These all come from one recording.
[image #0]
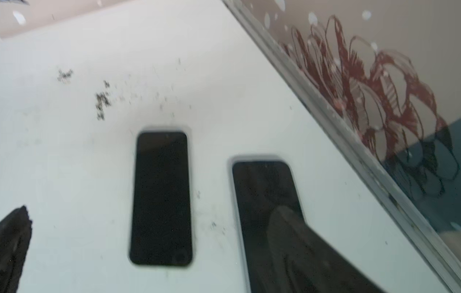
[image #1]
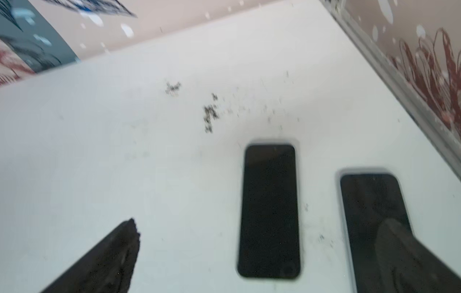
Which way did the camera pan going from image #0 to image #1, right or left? left
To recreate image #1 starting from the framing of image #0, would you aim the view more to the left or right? left
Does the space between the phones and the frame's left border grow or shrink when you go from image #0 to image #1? grow
